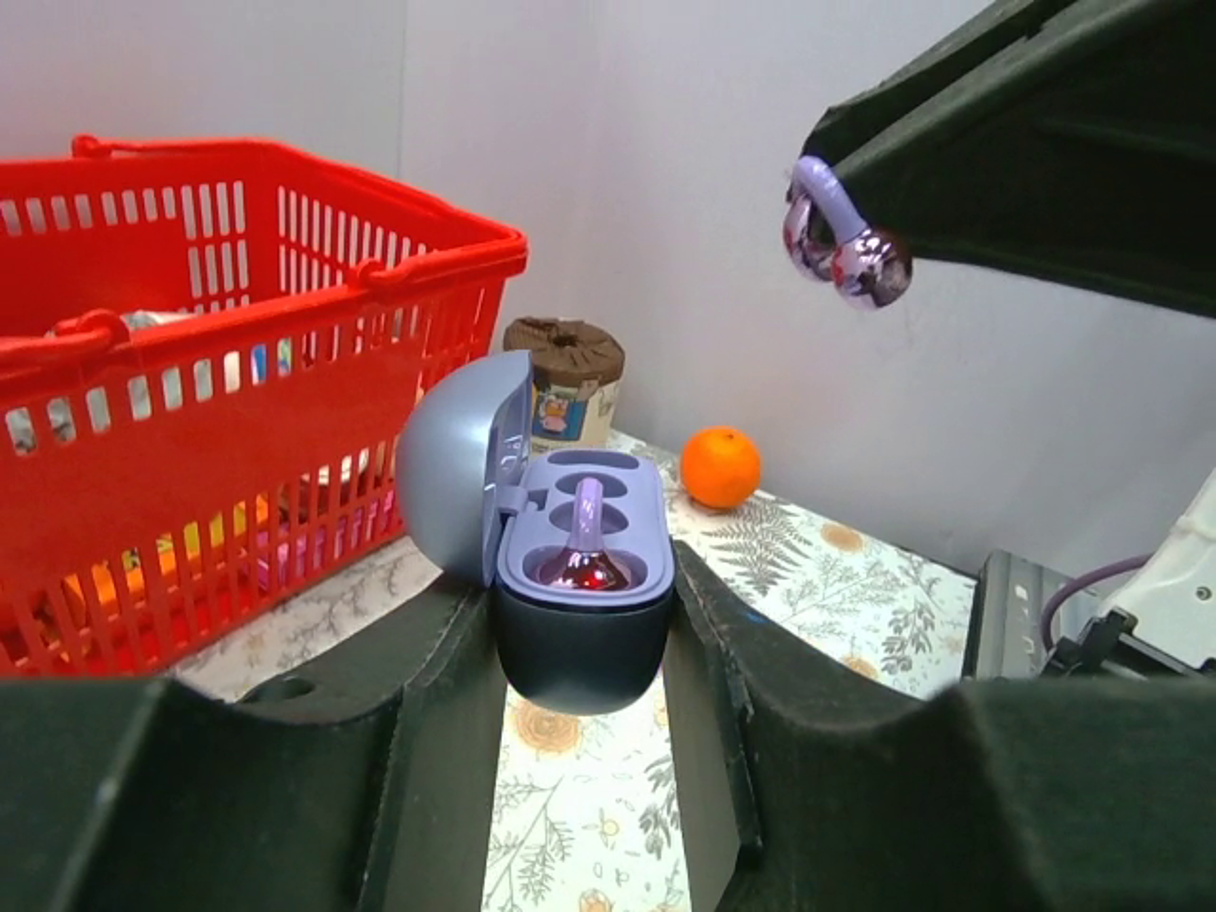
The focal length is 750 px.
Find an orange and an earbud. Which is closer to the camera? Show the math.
Orange: pixel (719, 464), depth ≈ 68.2 cm
Earbud: pixel (867, 265), depth ≈ 12.3 cm
Compare the depths: 12.3 < 68.2
Closer: earbud
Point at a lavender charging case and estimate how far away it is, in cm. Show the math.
Location: (487, 512)
Edge pixels: (447, 376), (653, 677)
Apparent size = sqrt((653 - 447)^2 + (677 - 376)^2) = 365 px
Actual size ≈ 5.5 cm
Depth = focal length * actual size / apparent size = 750 * 5.5 / 365 = 11.3 cm
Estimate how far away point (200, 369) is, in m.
0.371
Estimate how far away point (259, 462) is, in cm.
42.9
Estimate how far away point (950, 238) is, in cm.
12.8
